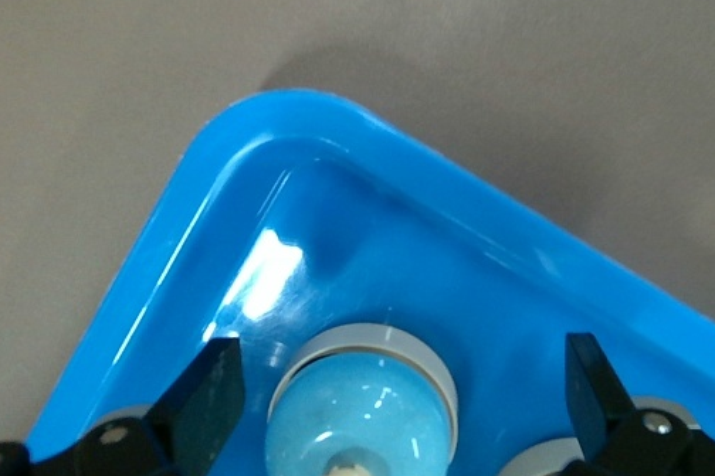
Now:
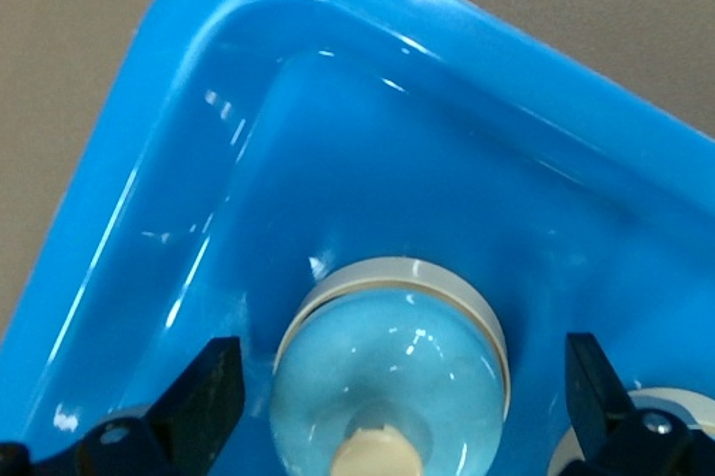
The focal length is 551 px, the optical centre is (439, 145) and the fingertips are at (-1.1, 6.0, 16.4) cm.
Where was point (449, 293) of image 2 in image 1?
[412, 358]
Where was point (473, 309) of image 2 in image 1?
[430, 371]
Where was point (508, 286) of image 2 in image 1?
[461, 350]
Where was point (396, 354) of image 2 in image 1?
[367, 407]
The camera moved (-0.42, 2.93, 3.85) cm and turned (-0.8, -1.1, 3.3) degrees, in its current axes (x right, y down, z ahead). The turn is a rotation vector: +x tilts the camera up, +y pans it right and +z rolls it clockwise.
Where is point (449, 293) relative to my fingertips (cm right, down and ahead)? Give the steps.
Match in image 1: (412, 358)
Lens distortion: small
Corrected for the turn = (412, 358) rotated by (0.8, 1.1, -3.3) degrees = (435, 350)
Shift in y = 350 − 293 = 57 px
Pixels from centre = 350 − 145 = 205 px
Depth = (focal length × move down − pixels from centre × move ahead) / shift = (551 × 2.93 − 205 × 3.85) / 57 = (1614.43 − 789.25) / 57 = 825.18 / 57 = 14.5 cm
Right of the camera = (x − centre x) × depth / focal length = (449 − 439) × 14.5 / 551 = 0.3 cm
Down from the camera = (y − centre y) × depth / focal length = (293 − 145) × 14.5 / 551 = 3.9 cm
Offset = (right, down, depth) − fingertips = (0.3, 3.9, 14.5) − (-1.1, 6.0, 16.4) = (1.4, -2.1, -1.9) cm
Would the fingertips close on that exact spot? no
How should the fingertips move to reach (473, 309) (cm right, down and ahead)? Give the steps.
Match in image 1: (430, 371)
Lens distortion: small
Corrected for the turn = (430, 371) rotated by (0.8, 1.1, -3.3) degrees = (453, 362)
Shift in y = 362 − 309 = 53 px
Pixels from centre = 362 − 145 = 217 px
Depth = (focal length × move down − pixels from centre × move ahead) / shift = (551 × 2.93 − 217 × 3.85) / 53 = (1614.43 − 835.45) / 53 = 778.98 / 53 = 14.7 cm
Right of the camera = (x − centre x) × depth / focal length = (473 − 439) × 14.7 / 551 = 0.9 cm
Down from the camera = (y − centre y) × depth / focal length = (309 − 145) × 14.7 / 551 = 4.4 cm
Offset = (right, down, depth) − fingertips = (0.9, 4.4, 14.7) − (-1.1, 6.0, 16.4) = (2.0, -1.6, -1.7) cm
Would the fingertips close on that exact spot? maybe
